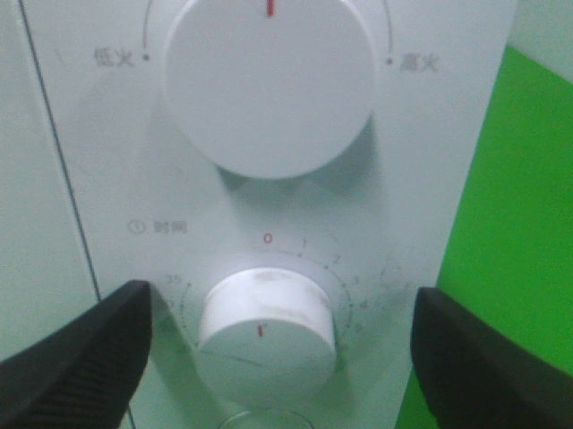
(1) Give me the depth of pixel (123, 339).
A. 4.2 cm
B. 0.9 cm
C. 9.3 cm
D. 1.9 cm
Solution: C
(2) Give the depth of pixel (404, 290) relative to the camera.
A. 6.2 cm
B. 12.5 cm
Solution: B
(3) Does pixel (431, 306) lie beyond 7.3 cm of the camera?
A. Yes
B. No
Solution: A
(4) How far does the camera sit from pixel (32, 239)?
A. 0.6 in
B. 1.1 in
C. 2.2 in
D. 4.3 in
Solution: D
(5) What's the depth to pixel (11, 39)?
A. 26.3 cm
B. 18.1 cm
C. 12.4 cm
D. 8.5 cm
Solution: D
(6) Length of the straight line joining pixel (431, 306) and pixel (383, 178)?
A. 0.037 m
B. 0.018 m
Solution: A
